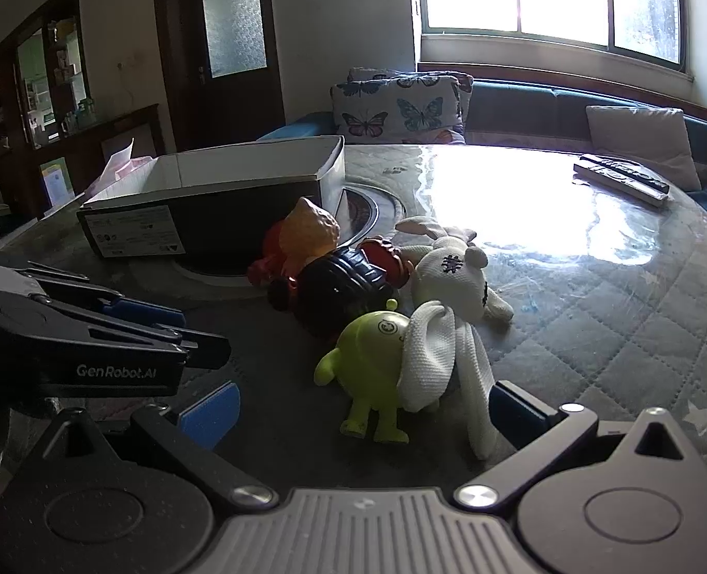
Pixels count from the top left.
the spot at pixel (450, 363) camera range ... 16.9 centimetres
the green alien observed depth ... 17.2 centimetres
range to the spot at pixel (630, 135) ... 141.6 centimetres
